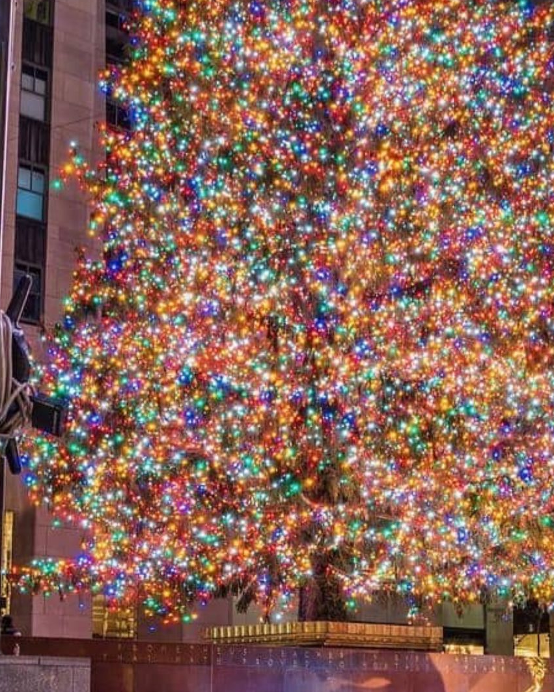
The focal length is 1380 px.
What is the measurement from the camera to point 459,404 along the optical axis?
1038 inches

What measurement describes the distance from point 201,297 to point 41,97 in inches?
605

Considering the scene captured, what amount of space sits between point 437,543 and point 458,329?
415cm

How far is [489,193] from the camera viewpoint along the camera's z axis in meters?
28.7

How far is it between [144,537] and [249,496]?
8.30 feet

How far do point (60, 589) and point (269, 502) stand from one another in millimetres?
6744

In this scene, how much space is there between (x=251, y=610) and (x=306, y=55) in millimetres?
18639

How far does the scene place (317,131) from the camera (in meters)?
27.3

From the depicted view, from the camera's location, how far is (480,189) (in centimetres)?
2832

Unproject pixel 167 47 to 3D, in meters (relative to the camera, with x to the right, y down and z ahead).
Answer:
(-2.26, -6.21, 29.61)

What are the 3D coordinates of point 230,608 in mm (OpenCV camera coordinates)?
(-1360, 7621, 39570)

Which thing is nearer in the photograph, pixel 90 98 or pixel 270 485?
pixel 270 485

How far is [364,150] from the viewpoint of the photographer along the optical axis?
27.2 m

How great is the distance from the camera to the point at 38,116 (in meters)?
39.8

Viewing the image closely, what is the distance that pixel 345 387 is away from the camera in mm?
25461

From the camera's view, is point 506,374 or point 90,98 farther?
point 90,98

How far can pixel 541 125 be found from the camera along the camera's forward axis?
29527 millimetres

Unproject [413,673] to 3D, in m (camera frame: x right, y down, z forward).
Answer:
(2.28, 5.46, 22.57)

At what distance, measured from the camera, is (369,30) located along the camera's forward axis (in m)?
27.7

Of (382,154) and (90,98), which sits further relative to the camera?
(90,98)

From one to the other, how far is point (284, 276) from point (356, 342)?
6.33 ft
